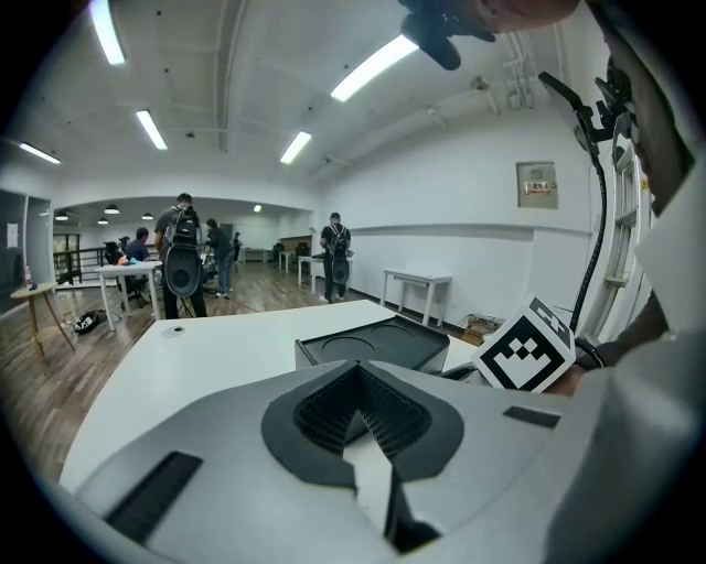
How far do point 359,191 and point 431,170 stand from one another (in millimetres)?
1605

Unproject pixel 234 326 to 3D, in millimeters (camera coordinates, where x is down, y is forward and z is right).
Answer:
(129, 392, -332)

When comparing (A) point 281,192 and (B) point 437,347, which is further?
(A) point 281,192

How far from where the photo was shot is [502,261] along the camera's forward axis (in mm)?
1581

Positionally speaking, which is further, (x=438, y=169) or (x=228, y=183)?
(x=228, y=183)

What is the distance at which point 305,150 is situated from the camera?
305.5 centimetres

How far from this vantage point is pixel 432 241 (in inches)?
88.84

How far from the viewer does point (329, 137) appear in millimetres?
2645

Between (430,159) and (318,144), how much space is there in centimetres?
230.7

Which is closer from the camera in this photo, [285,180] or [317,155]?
[317,155]

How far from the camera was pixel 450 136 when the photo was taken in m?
1.753

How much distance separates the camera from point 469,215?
1800 millimetres

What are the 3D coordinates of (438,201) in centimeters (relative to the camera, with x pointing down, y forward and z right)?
(-112.2, 208.7, 118.0)

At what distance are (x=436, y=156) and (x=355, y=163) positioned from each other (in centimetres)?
190.1

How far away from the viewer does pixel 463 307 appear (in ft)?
6.483

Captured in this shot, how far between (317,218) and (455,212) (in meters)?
3.719

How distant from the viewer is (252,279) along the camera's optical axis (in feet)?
13.051

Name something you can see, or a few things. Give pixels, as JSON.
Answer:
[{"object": "small panel", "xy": [537, 184]}]
